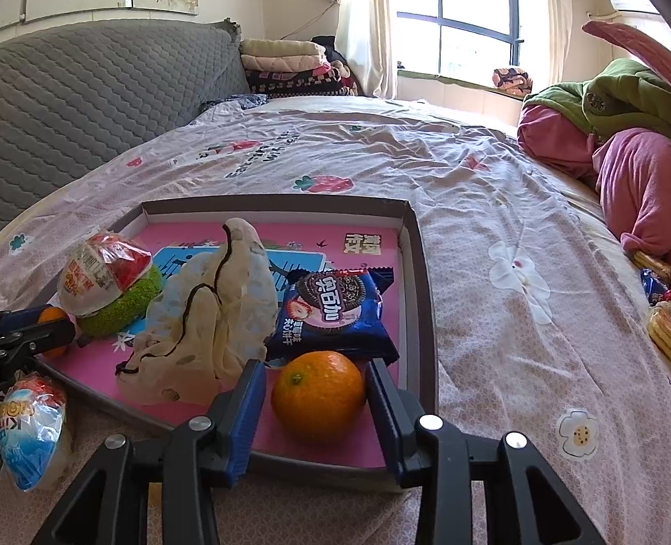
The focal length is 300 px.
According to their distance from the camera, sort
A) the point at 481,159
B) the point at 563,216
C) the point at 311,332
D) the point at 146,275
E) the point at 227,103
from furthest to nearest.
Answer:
the point at 227,103 → the point at 481,159 → the point at 563,216 → the point at 146,275 → the point at 311,332

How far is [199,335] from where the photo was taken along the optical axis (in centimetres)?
11.2

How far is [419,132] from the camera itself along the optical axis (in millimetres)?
615

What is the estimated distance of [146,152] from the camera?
0.557 meters

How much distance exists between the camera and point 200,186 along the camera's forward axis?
15.12 inches

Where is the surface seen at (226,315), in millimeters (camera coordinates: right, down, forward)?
(-46, 18, 119)

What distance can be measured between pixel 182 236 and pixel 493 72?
2.876 meters

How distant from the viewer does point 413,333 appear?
154 mm

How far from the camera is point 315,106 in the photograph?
1.061 meters

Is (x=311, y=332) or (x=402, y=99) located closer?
(x=311, y=332)

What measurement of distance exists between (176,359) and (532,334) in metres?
0.213

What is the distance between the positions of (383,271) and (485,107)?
288.5 cm

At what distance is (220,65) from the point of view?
116.5 centimetres

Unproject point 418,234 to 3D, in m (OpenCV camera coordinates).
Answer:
(0.061, -0.028, 0.209)

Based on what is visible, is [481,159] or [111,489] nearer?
[111,489]

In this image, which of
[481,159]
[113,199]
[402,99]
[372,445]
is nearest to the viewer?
[372,445]

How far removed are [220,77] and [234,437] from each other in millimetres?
1673

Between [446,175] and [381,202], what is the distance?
0.642ft

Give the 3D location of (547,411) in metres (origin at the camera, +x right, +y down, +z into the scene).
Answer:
(0.127, 0.078, 0.125)

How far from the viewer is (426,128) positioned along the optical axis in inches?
25.96

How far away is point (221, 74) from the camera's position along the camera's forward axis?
122.2cm

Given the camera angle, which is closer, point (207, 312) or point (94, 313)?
point (207, 312)

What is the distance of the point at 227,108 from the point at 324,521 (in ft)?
3.554
